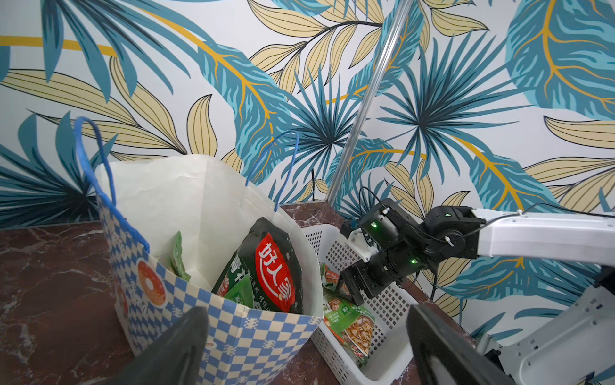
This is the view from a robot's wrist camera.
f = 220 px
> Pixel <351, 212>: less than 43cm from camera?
no
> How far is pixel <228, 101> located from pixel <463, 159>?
74.7cm
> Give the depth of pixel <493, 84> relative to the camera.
62.5cm
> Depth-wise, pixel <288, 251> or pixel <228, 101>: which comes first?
pixel <288, 251>
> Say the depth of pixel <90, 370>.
32.1cm
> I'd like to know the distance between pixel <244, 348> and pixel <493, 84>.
85.2cm
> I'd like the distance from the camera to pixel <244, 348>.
20.6cm
